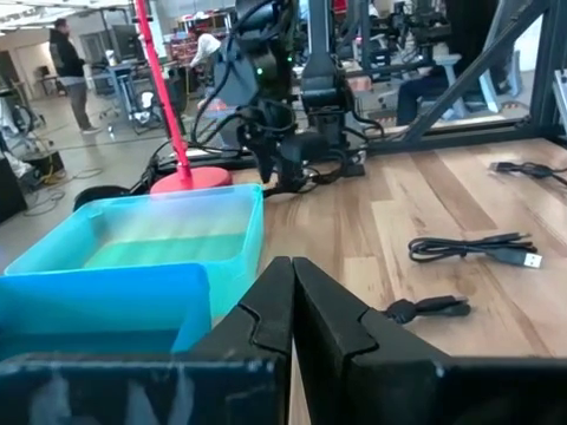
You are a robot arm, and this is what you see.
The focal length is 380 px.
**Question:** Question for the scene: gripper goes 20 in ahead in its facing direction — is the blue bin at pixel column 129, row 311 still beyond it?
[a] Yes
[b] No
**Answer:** [b]

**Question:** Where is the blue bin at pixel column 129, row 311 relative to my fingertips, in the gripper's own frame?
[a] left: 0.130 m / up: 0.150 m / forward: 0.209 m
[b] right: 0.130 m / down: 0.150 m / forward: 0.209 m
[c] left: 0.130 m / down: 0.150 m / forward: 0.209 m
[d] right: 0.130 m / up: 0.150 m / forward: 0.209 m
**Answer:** [c]

